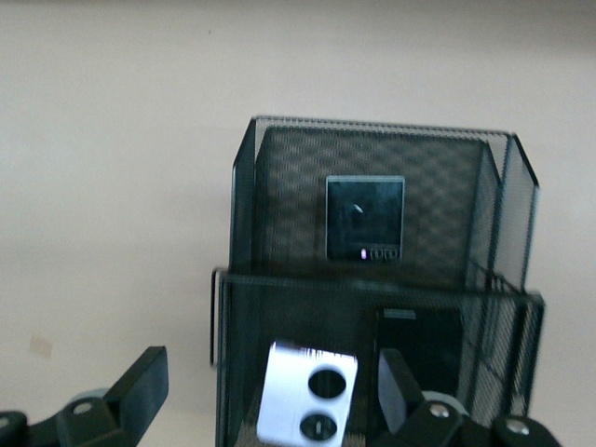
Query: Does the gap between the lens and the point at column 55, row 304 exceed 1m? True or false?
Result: false
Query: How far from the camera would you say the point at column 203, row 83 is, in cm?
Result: 41.4cm
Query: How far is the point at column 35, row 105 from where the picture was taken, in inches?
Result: 17.0in
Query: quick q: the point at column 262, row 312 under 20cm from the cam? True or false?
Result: false
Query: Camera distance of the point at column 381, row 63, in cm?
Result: 39.8cm
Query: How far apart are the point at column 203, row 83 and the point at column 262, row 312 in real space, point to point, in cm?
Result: 27.8cm
